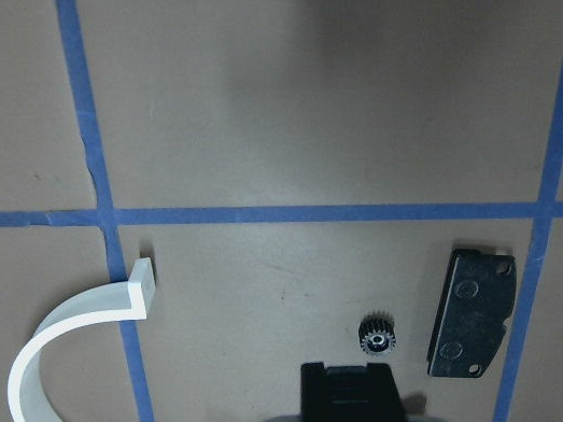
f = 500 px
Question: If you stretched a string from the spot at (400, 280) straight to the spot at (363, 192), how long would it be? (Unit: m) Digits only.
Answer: 0.06

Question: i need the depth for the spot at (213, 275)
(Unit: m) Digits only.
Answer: 0.29

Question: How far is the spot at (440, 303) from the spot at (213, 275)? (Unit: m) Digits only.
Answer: 0.14

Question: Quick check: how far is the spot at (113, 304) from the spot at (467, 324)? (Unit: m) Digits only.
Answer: 0.21

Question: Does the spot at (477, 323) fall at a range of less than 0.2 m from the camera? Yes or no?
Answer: no

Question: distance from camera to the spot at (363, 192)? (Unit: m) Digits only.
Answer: 0.27

